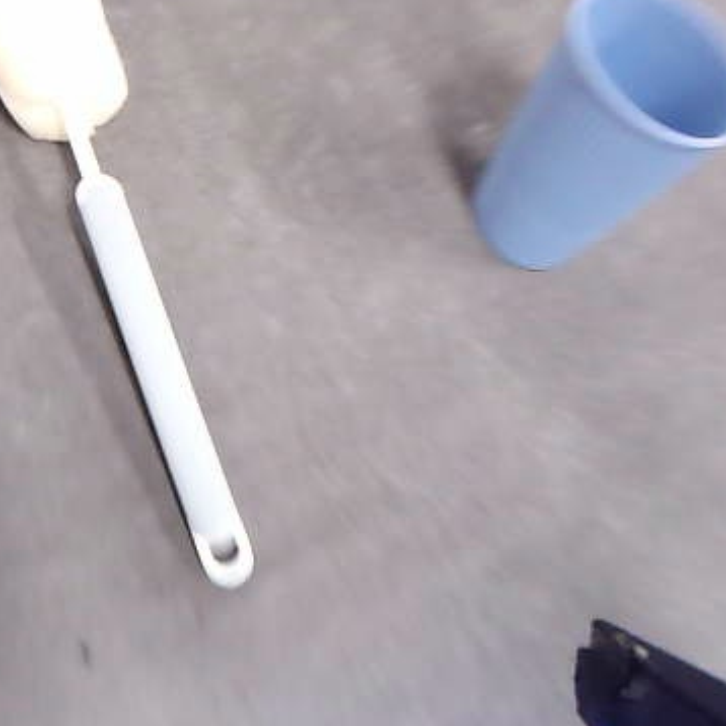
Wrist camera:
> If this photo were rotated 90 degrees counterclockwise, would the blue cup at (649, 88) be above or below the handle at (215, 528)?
above
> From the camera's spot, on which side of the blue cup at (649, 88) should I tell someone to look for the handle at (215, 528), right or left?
left
